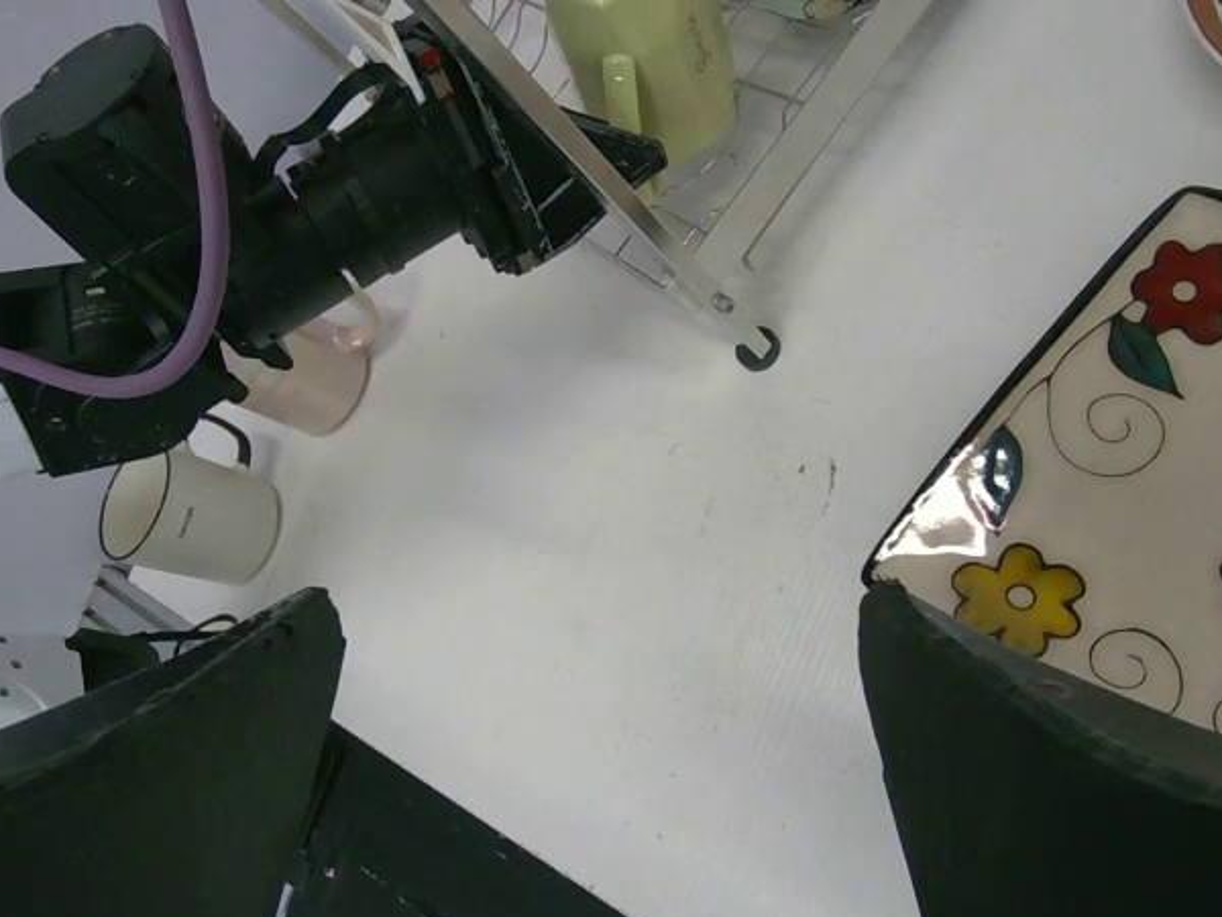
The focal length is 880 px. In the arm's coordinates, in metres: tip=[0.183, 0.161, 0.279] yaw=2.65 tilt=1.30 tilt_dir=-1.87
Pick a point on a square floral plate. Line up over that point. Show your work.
Square floral plate: pixel (1182, 520)
Where the gripper would land: (969, 731)
Error right in the picture: about 0.087 m
Error up in the picture: about 0.072 m
Picture right, in the arm's axes = (cos(yaw), sin(yaw)) = (cos(2.65), sin(2.65)) = (-0.882, 0.472)
Picture up, in the arm's axes = (-sin(yaw), cos(yaw)) = (-0.472, -0.882)
Move = error right * picture right + error up * picture up = 0.087 * (-0.882, 0.472) + 0.072 * (-0.472, -0.882) = (-0.111, -0.022) m
Goal = tip + move = (0.183, 0.161) + (-0.111, -0.022) = (0.072, 0.139) m
Length of the move = sqrt((-0.111)^2 + (-0.022)^2) = 0.113 m
Lined up before the move (within 0.02 m)? 0.113 >= 0.02, so no
